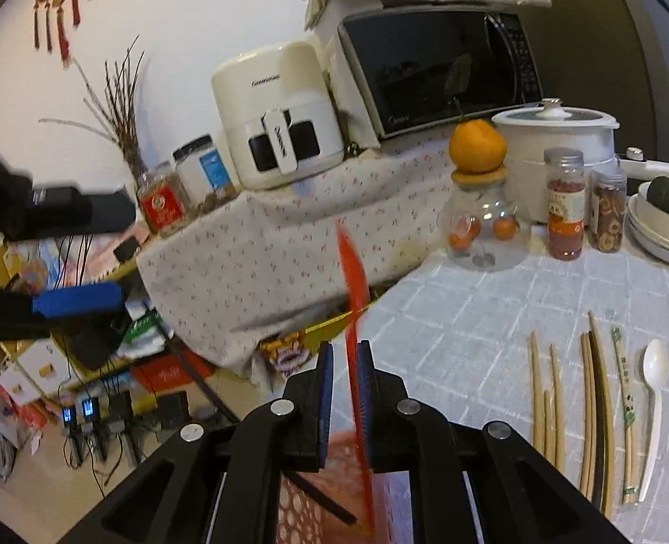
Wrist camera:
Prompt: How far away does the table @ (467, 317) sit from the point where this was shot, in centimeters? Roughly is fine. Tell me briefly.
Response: About 31 centimetres.

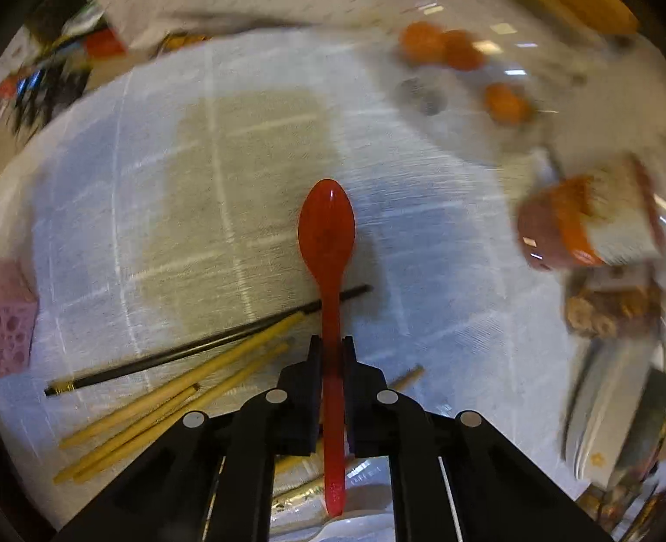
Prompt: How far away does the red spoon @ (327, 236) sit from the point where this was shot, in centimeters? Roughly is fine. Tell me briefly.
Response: About 13 centimetres.

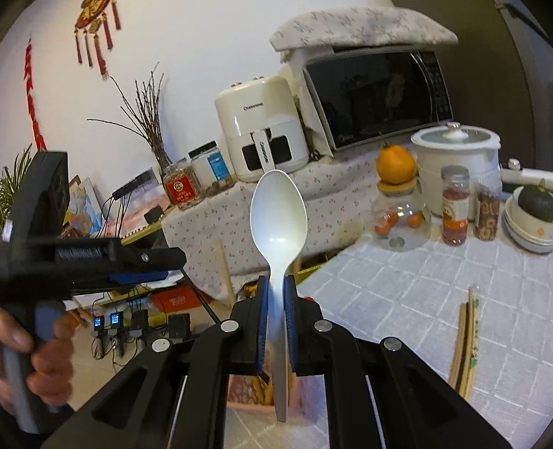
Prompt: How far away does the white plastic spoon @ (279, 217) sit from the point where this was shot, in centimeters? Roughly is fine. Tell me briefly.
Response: About 14 centimetres.

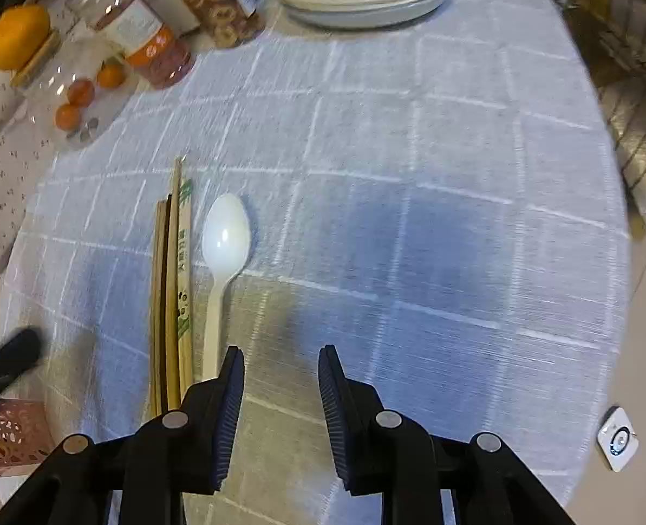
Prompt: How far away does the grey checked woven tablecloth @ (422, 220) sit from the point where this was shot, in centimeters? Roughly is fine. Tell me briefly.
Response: About 18 centimetres.

